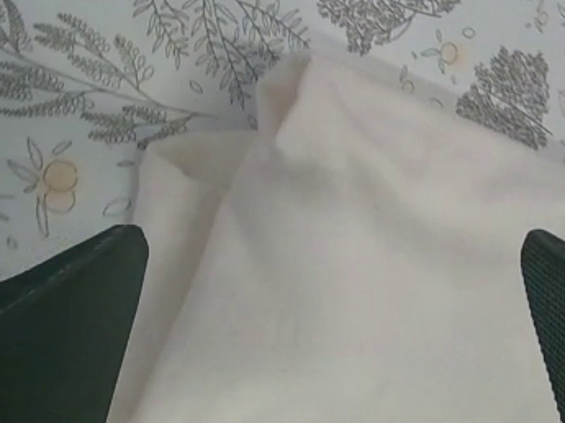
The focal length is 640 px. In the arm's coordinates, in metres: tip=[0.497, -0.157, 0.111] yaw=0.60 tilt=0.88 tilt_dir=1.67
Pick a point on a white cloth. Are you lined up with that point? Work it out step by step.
White cloth: pixel (344, 395)
Going straight down, the gripper lands at: (198, 182)
Offset right in the picture ≈ 0.039 m
Offset up in the picture ≈ -0.074 m
Picture right, in the arm's axes = (cos(yaw), sin(yaw)) = (cos(0.60), sin(0.60)) = (0.825, 0.565)
Picture up, in the arm's axes = (-sin(yaw), cos(yaw)) = (-0.565, 0.825)
Move = offset right × picture right + offset up × picture up = 0.039 × (0.825, 0.565) + (-0.074) × (-0.565, 0.825) = (0.074, -0.039) m
Goal = tip + move = (0.497, -0.157) + (0.074, -0.039) = (0.571, -0.196) m
Distance to move = √(0.074² + (-0.039)²) = 0.084 m
Lined up (within 0.02 m)? 0.084 ≥ 0.02, so no
